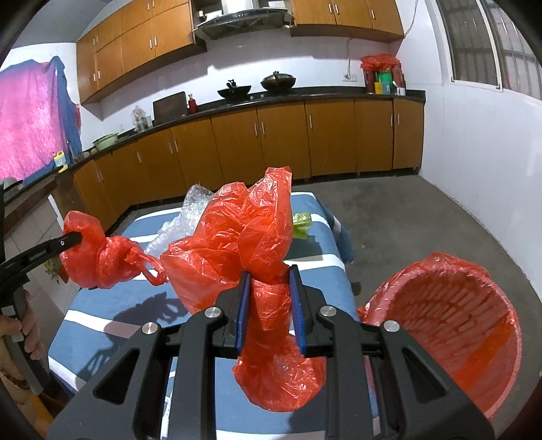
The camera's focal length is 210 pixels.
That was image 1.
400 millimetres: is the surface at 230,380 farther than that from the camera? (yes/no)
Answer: no
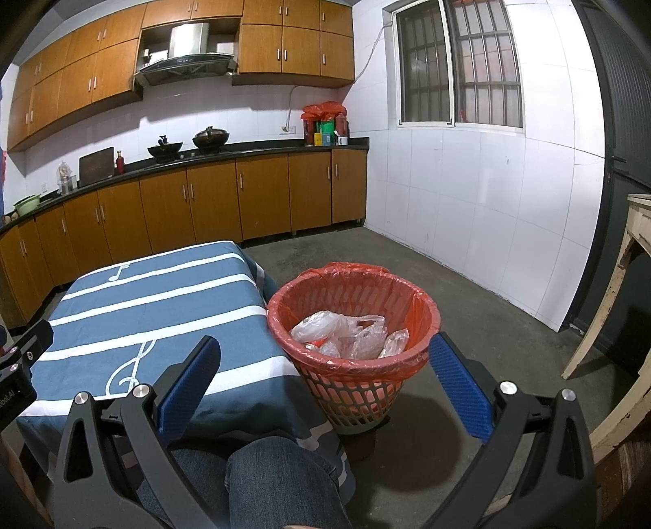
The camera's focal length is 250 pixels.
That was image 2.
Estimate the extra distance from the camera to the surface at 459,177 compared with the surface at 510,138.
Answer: It's 394 millimetres farther away.
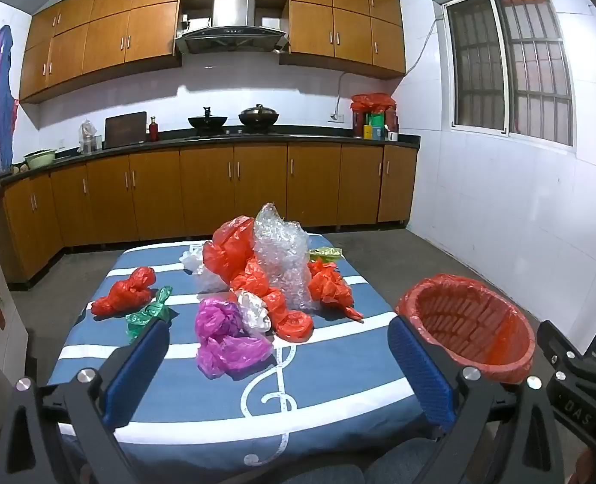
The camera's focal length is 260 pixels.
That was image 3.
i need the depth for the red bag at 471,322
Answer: The camera is 495 millimetres from the red bag at 471,322.
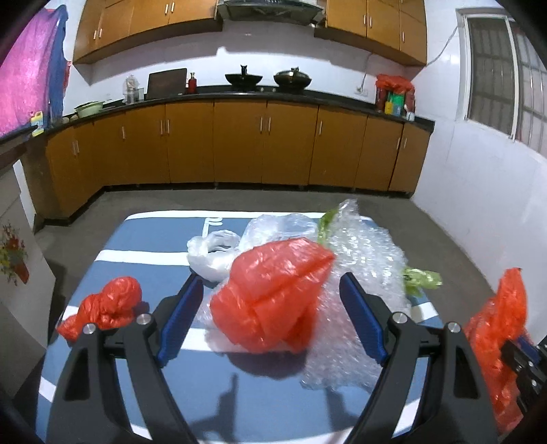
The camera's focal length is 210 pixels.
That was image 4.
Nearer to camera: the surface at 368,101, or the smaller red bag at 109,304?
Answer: It looks like the smaller red bag at 109,304 is nearer.
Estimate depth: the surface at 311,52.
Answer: Roughly 1483 millimetres.
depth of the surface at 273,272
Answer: Looks like 141 millimetres.
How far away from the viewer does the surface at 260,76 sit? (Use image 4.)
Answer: Maybe 1371 millimetres.
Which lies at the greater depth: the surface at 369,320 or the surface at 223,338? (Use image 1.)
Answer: Looks like the surface at 369,320.
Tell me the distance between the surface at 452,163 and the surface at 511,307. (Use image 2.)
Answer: Just about 959 millimetres.
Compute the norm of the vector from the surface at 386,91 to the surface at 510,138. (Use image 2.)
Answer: It comes to 1141 millimetres.
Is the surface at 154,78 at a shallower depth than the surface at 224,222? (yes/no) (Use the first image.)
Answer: no
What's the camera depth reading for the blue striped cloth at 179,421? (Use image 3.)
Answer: About 212 millimetres from the camera.
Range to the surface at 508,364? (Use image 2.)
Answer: That's 785 millimetres.
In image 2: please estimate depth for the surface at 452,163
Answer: It's 1375 millimetres away.
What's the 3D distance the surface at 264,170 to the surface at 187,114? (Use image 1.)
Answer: 1087 millimetres or so.
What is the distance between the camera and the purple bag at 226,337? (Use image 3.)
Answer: Somewhere near 313 millimetres.
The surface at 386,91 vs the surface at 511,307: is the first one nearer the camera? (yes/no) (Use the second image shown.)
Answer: no
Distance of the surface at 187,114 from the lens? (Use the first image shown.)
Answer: Depth: 1870 millimetres.
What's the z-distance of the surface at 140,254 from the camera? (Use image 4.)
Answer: Its depth is about 296 millimetres.
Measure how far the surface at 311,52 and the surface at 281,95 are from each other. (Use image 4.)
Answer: 819 millimetres or so.
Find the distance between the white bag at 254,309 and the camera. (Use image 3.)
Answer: I'd estimate 358 millimetres.
